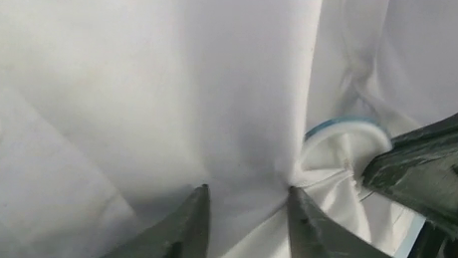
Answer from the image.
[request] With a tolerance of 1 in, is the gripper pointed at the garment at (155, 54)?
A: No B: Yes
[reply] A: No
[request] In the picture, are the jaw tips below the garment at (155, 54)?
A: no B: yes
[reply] B: yes
